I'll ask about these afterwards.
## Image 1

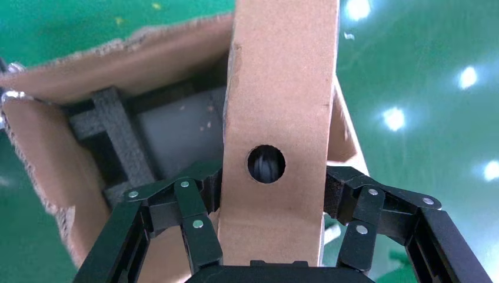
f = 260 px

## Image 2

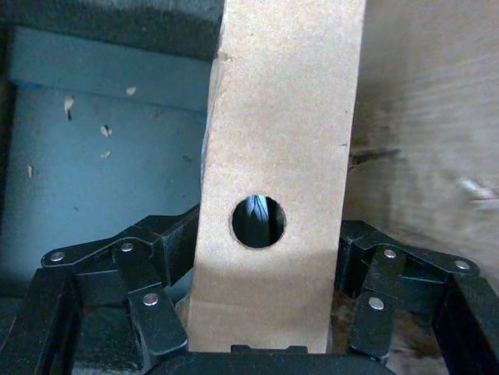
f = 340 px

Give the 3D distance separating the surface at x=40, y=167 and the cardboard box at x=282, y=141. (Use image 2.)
Roughly 9.7 inches.
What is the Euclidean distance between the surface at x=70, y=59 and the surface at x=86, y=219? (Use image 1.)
Roughly 9.2 inches.
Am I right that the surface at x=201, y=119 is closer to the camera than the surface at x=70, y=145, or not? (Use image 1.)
No.
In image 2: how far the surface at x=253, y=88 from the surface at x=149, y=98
Roughly 7.2 inches.
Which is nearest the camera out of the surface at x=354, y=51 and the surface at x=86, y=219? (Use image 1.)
The surface at x=86, y=219.
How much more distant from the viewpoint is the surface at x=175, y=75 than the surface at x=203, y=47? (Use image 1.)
Roughly 4.0 inches.
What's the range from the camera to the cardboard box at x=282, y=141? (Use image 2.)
Roughly 4.8 inches.
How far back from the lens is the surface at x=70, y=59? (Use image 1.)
Roughly 11.6 inches.
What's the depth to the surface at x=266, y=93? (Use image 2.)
Roughly 4.8 inches.
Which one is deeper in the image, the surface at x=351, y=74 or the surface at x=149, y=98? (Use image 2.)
The surface at x=149, y=98.
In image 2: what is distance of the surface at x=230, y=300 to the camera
Roughly 4.7 inches.
